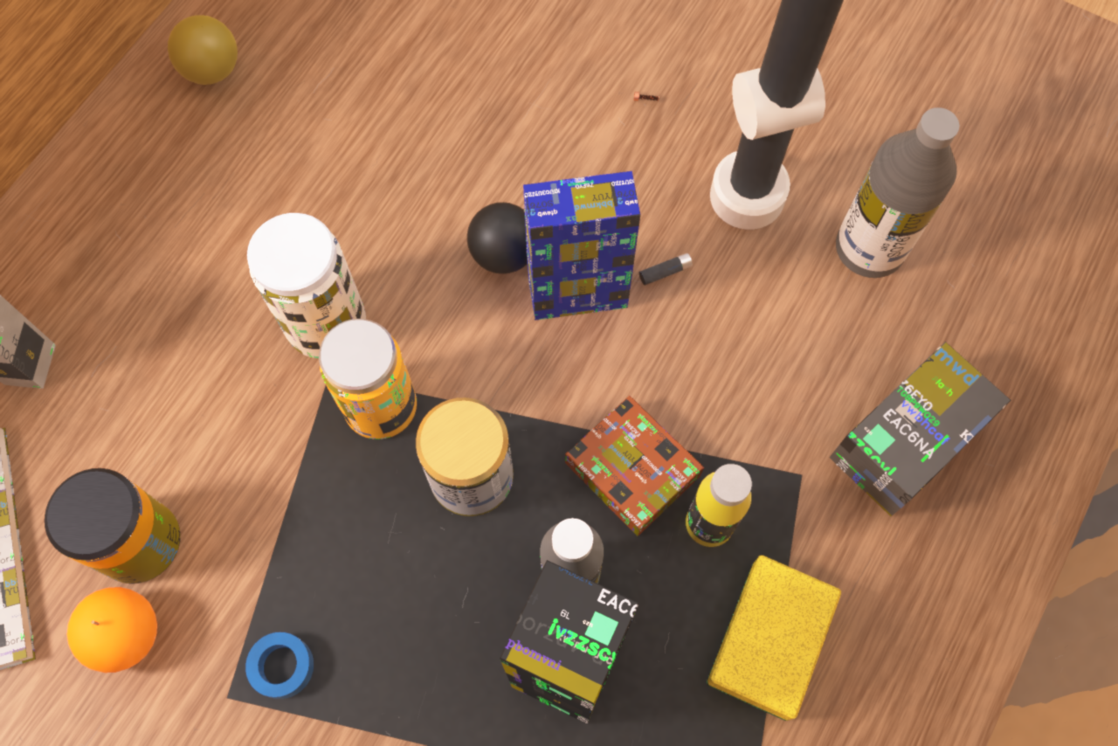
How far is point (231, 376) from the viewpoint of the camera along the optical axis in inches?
40.60

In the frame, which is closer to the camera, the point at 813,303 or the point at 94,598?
the point at 94,598

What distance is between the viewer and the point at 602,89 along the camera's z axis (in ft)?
3.748

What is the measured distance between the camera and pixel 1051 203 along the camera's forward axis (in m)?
1.095

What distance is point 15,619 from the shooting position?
93.5 centimetres

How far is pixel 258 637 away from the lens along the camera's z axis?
946 mm

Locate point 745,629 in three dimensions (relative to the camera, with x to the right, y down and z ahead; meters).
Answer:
(0.153, 0.210, 0.915)

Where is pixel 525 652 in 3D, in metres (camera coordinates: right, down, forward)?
(-0.022, 0.184, 0.739)

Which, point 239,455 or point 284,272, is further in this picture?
point 239,455

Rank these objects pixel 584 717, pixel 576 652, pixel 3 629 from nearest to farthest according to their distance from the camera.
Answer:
1. pixel 576 652
2. pixel 584 717
3. pixel 3 629

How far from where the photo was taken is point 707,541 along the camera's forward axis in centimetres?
95.5

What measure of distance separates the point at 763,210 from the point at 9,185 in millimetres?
736

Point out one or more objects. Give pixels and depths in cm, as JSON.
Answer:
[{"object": "jar", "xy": [303, 279], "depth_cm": 90.2}, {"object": "box", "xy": [633, 465], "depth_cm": 96.8}]

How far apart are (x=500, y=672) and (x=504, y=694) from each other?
19mm

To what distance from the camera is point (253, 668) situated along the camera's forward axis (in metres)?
0.918

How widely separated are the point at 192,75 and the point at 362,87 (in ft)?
0.545

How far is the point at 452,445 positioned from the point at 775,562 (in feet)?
0.943

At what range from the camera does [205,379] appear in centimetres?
103.0
